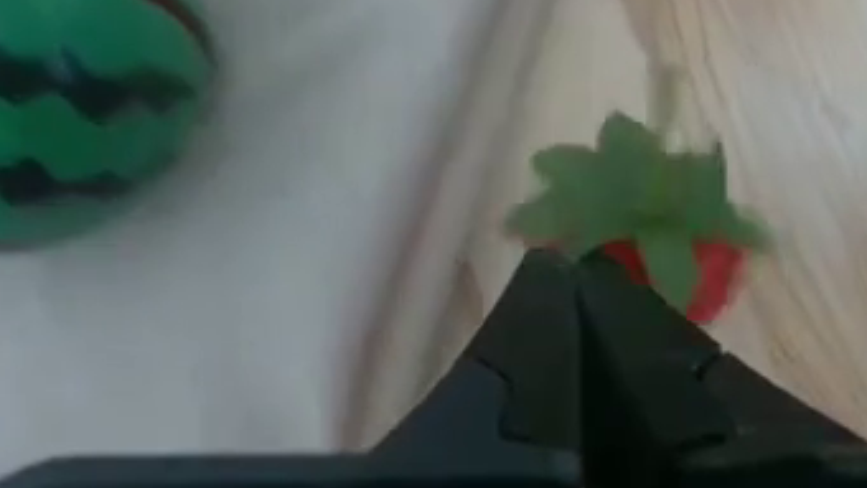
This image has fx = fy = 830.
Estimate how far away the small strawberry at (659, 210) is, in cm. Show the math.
Physical span ≈ 4.1 cm
Opposite edges: (536, 152), (745, 252)
Span in pixels = √((745 − 536)² + (252 − 152)²) = 232 px
Distance = focal length × physical span ÷ span in pixels = 830 × 4.1 ÷ 232 = 14.7 cm
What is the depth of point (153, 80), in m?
0.127
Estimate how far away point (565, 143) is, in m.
0.154
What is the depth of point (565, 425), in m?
0.063
